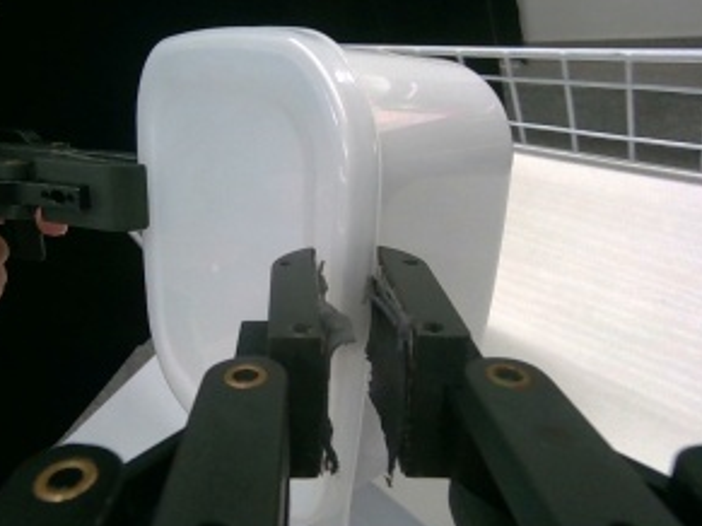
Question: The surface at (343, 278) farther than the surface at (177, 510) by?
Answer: Just about 6.4 cm.

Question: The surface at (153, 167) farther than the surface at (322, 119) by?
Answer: Just about 7.4 cm.

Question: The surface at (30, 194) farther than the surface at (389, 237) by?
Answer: Just about 2.3 cm.

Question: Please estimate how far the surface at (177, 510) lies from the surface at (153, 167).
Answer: It comes to 15.6 cm.

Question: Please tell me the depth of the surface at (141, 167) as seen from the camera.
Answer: Its depth is about 17.9 cm.

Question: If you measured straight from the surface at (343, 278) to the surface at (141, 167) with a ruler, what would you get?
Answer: Around 10.5 cm, point to point.

